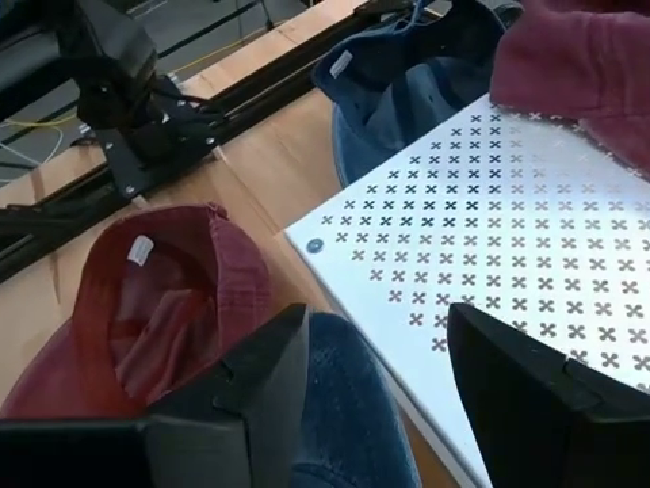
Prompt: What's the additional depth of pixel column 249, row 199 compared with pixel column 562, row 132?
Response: 23.9 cm

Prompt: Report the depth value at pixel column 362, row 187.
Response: 25.9 cm

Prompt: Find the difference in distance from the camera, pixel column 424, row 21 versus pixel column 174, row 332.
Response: 9.9 cm

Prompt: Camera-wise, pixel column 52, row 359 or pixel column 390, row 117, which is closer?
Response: Pixel column 52, row 359

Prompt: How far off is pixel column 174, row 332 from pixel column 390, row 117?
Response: 30.4 cm

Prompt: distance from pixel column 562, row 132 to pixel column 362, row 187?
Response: 11.8 cm

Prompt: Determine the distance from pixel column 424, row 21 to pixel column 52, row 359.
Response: 50.0 cm

